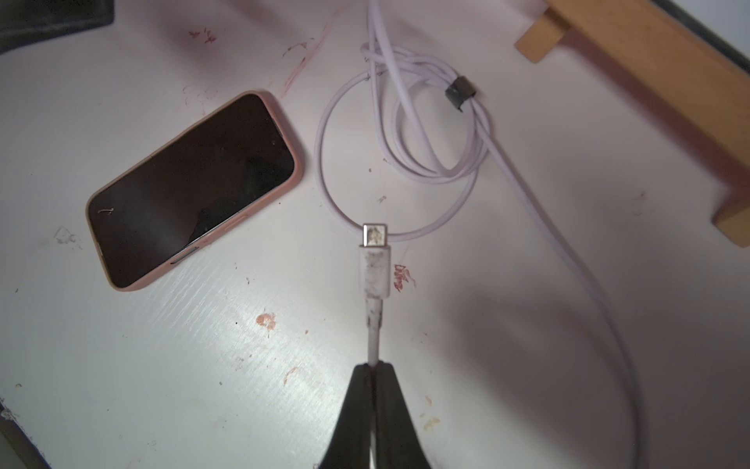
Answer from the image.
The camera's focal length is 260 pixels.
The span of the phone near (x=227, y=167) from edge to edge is 0.076 m.
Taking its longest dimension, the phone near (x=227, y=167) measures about 0.149 m.
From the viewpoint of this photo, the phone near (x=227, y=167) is 0.181 m away.
